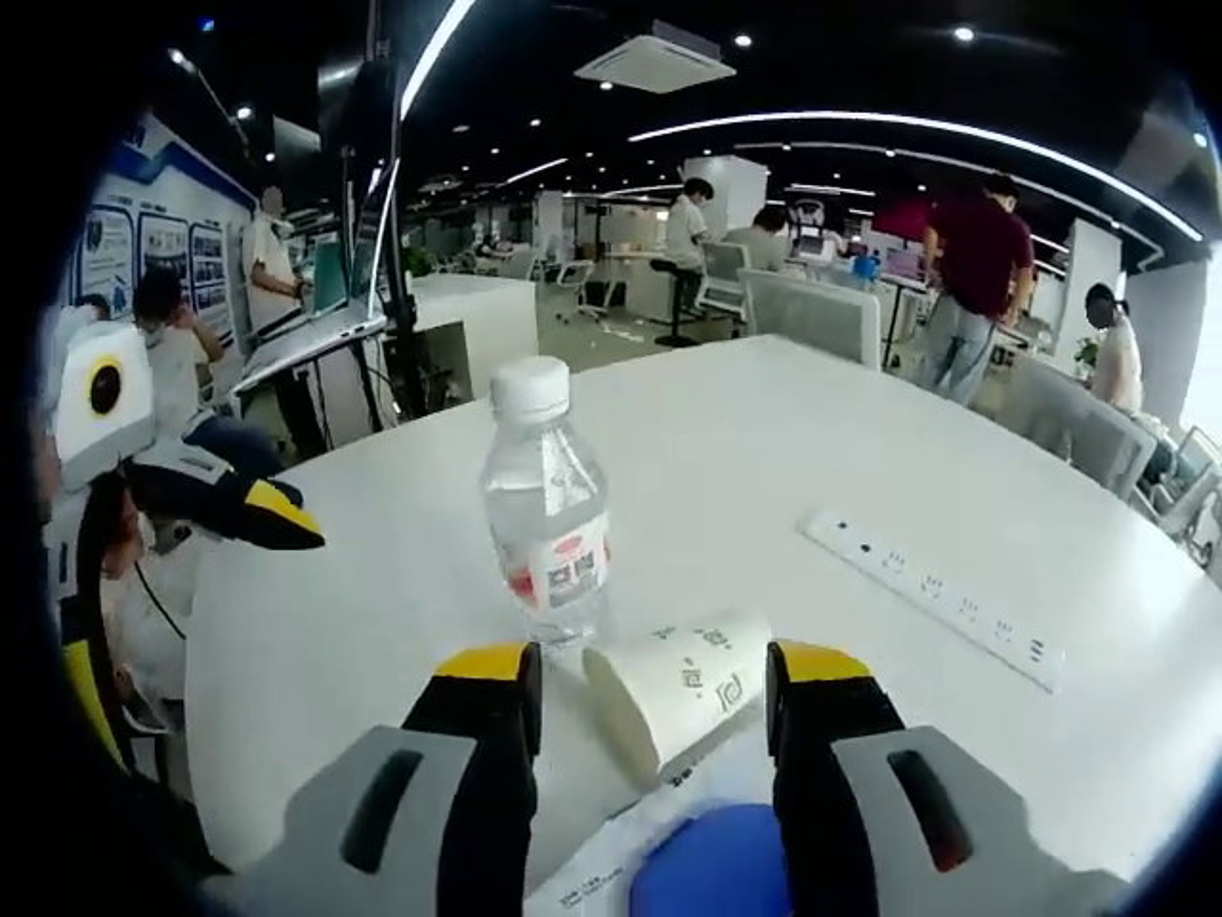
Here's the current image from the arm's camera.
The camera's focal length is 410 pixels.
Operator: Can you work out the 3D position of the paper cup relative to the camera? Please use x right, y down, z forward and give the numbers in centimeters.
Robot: 1.0, 9.8, 16.2
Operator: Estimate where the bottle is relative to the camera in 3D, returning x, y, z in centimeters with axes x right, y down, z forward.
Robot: -4.3, 0.8, 16.8
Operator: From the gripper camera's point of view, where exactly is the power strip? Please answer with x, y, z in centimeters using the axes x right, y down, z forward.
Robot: 25.7, 11.7, 26.5
